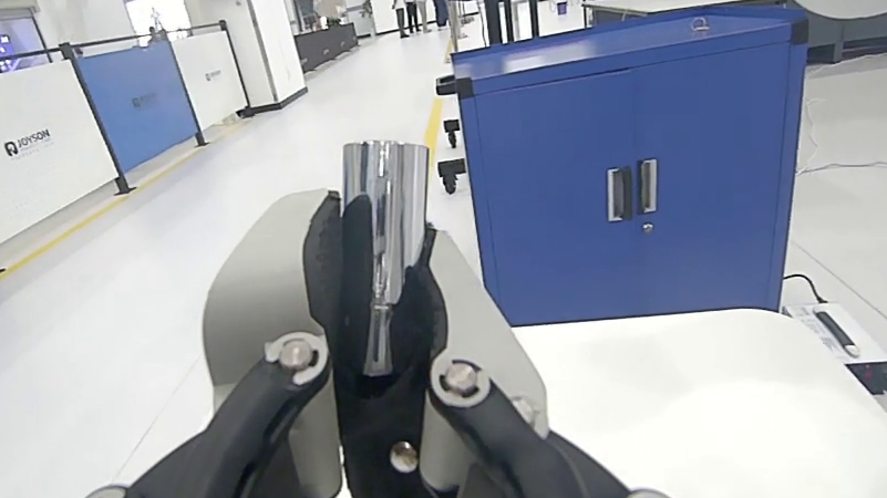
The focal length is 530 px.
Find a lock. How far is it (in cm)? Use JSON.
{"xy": [382, 229], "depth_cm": 11.5}
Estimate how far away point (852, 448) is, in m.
0.368
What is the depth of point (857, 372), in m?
1.105
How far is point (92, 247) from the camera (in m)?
3.163
